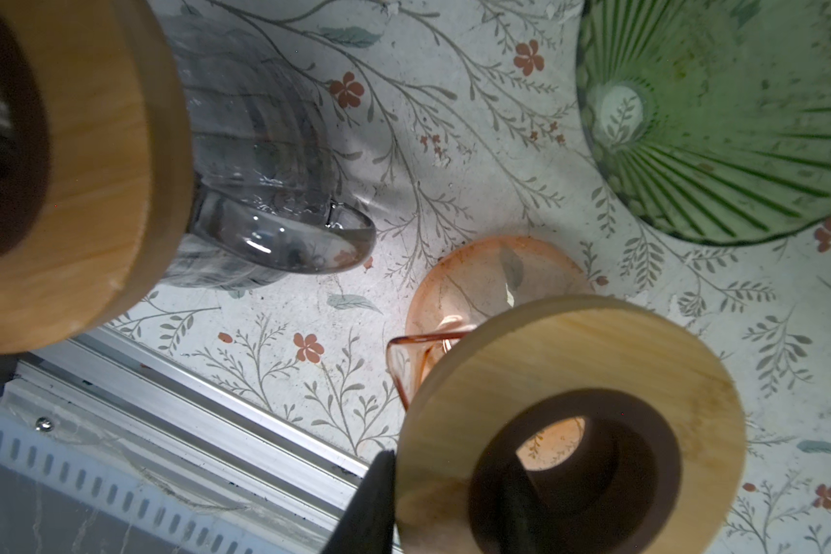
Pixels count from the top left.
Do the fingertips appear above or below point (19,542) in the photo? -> Above.
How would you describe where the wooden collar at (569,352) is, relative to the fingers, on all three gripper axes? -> 1.2 in to the right / 1.5 in up / 0.0 in forward.
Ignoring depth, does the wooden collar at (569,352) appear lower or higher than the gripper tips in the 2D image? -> Higher.
